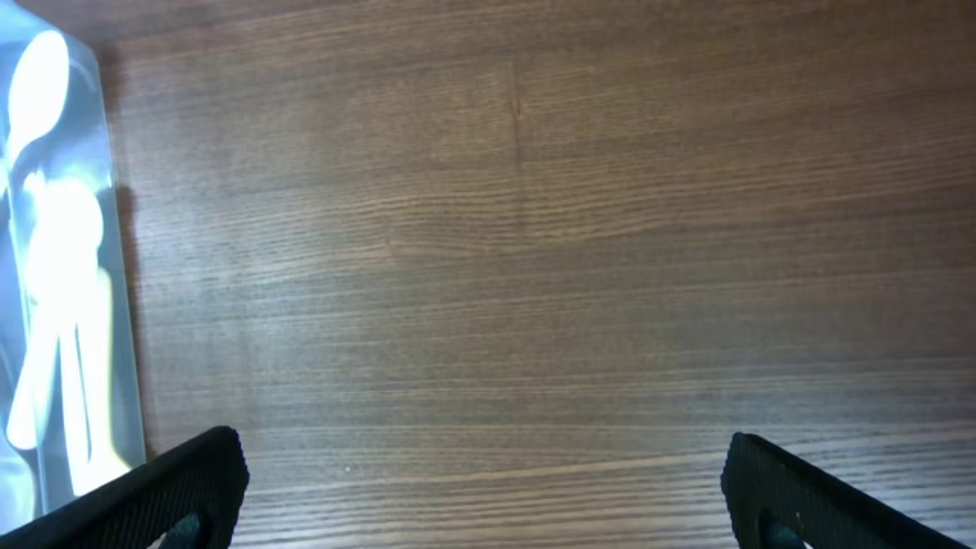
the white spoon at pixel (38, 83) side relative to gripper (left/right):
Left.
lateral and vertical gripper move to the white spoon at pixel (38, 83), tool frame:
Left 9.8 in and up 2.1 in.
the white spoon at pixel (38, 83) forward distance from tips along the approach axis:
8.6 in.
